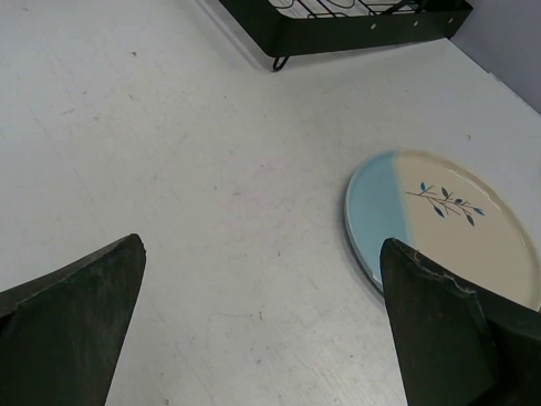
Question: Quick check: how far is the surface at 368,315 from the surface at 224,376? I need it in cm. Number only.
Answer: 12.7

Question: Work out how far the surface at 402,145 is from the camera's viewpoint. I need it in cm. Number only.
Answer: 48.8

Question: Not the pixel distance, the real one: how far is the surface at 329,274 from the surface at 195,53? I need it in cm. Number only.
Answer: 28.8

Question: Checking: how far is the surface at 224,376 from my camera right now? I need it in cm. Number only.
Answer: 28.8

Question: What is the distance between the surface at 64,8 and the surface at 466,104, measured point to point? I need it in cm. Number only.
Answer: 50.9

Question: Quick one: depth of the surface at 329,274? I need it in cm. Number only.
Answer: 35.9

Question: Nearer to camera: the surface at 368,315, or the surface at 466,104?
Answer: surface at 368,315

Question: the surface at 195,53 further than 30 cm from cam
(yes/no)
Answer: Yes.

